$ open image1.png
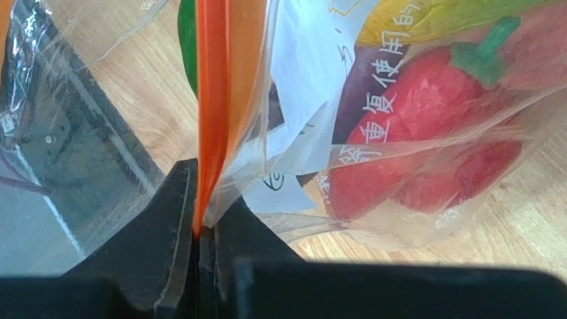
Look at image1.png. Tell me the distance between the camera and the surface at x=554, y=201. Depth: 0.311m.
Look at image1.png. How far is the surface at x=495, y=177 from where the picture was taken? The camera is 0.312m from the surface at x=495, y=177.
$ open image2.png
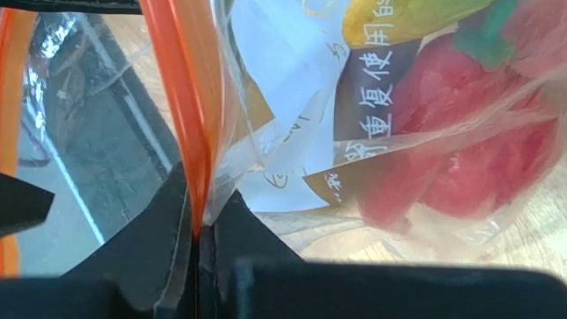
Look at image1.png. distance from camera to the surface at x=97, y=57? Maybe 0.473m.
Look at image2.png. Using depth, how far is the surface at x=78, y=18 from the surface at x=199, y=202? 0.449m or so.
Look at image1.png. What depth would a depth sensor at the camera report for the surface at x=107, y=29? Estimated at 0.458m.
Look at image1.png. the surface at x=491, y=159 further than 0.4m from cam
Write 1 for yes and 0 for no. 0
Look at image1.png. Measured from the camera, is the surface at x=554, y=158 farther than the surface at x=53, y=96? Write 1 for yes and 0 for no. 0
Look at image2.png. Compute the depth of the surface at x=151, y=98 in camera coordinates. Approximately 0.471m.
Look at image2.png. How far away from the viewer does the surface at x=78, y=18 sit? That's 0.499m.
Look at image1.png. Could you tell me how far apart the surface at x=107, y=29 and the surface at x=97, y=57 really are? approx 0.029m
